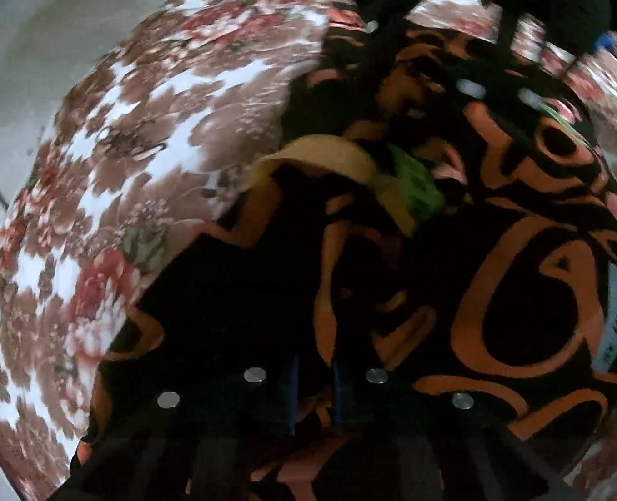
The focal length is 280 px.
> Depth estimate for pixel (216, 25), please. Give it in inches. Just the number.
17.6
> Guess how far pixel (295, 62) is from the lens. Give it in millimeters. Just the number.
331
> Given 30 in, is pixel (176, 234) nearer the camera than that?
Yes.
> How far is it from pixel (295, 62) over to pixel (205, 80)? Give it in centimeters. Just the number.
14.8
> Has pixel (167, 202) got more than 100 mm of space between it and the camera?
Yes.
